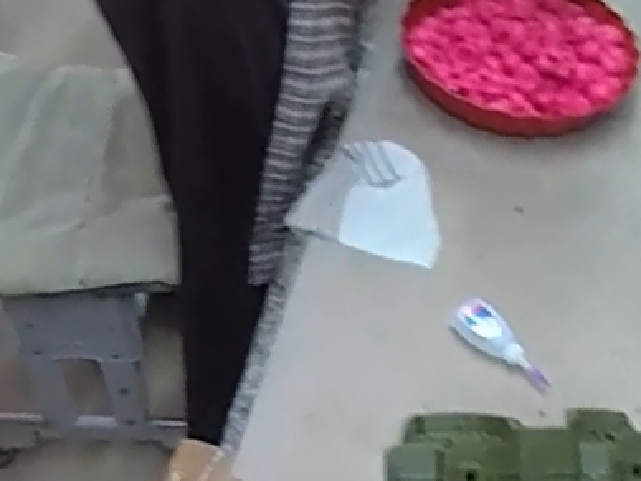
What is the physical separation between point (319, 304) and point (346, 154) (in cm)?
18.1

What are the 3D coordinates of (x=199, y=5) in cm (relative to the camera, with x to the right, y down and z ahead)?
(-11.4, -22.0, 90.5)

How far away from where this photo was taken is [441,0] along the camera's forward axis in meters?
1.045

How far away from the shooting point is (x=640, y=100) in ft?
3.186

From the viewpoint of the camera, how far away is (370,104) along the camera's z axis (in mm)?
1045

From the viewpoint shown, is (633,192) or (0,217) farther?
(0,217)

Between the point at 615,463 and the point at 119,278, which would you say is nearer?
the point at 615,463

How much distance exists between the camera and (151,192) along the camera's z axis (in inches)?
47.15

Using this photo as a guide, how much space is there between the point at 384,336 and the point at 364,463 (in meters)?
0.122

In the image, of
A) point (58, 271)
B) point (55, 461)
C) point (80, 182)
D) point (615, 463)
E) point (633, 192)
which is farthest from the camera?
point (55, 461)

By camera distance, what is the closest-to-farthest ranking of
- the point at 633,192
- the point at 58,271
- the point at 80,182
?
the point at 633,192 < the point at 58,271 < the point at 80,182

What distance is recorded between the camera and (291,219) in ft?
2.822

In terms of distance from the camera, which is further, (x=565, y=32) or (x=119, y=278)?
(x=119, y=278)

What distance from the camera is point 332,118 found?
3.079ft

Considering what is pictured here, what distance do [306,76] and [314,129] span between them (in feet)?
0.196

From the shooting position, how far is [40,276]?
1087 millimetres

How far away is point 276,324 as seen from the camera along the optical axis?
2.553ft

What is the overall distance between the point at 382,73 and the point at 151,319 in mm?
665

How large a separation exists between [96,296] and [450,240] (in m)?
0.552

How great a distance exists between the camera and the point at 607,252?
872 millimetres

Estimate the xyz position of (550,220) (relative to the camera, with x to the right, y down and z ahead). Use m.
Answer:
(0.217, -0.019, 0.877)

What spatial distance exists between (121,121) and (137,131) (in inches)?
1.02

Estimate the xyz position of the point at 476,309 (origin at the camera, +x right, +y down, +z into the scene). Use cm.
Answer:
(12.9, 5.7, 76.8)
